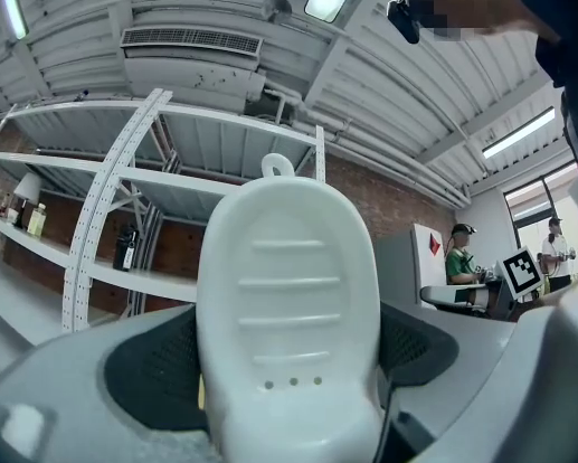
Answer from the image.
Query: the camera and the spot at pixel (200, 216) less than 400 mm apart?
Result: no
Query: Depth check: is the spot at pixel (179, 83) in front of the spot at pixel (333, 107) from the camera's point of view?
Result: yes
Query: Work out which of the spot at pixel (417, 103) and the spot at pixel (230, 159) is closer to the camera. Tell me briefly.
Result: It looks like the spot at pixel (230, 159) is nearer.
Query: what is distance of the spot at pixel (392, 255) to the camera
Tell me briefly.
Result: About 1238 mm from the camera.
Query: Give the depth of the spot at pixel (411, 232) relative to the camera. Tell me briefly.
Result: The camera is 1100 mm from the spot at pixel (411, 232).
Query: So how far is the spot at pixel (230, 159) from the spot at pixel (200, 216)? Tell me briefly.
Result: Roughly 441 mm in a straight line.
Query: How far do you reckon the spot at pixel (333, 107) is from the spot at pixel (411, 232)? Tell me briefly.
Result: roughly 1485 mm
